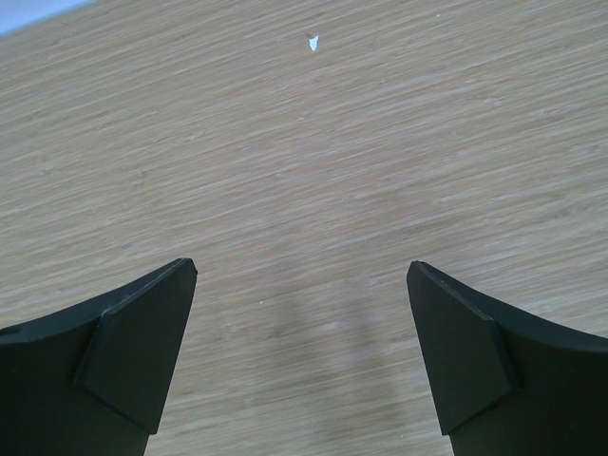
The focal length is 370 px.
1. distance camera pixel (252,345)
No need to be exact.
0.26 metres
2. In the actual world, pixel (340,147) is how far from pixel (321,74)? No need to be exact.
0.08 metres
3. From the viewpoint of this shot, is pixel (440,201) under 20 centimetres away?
No
